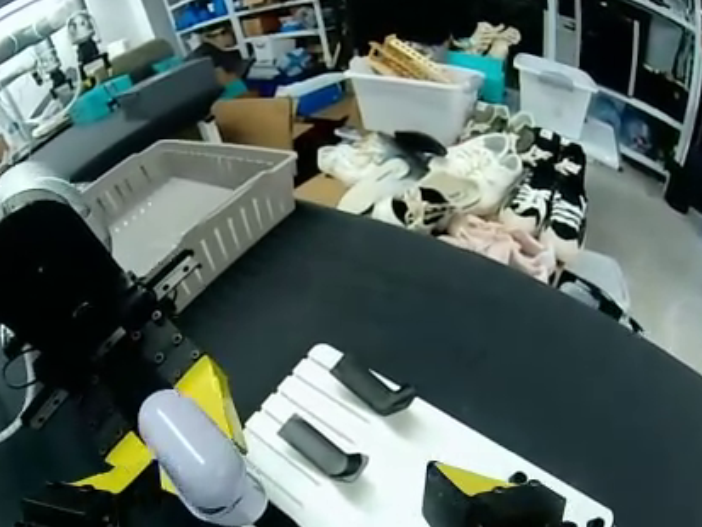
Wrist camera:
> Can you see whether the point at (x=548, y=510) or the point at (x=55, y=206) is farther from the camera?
point at (x=55, y=206)
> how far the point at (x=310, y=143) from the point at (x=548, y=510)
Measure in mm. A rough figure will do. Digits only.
1842
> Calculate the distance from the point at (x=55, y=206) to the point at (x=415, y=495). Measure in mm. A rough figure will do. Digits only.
275
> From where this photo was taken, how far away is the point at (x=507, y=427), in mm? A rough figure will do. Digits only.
244
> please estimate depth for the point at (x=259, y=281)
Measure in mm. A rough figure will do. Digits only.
383
